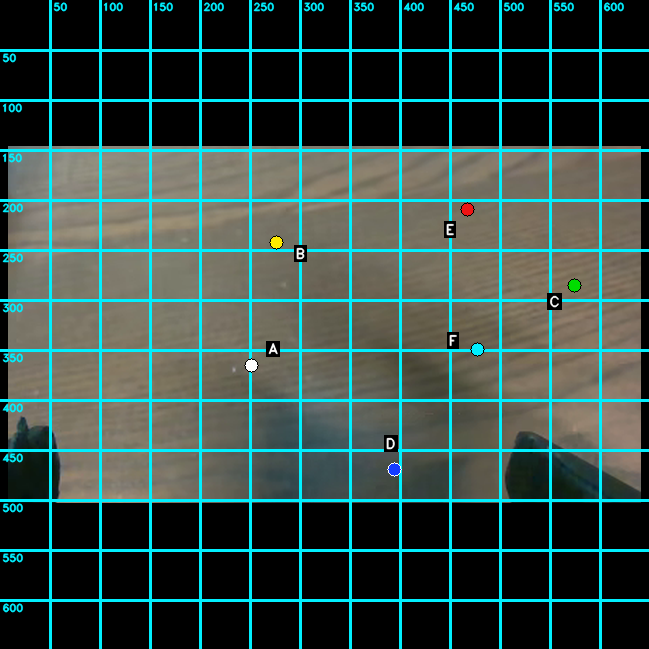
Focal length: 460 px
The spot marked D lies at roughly 21.4 cm from the camera.
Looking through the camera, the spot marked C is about 27.2 cm away.
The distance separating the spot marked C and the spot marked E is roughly 8.1 cm.
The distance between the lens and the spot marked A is 24.4 cm.
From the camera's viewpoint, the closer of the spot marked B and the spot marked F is the spot marked F.
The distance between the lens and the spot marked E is 30.9 cm.
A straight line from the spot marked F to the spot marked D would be 8.0 cm long.
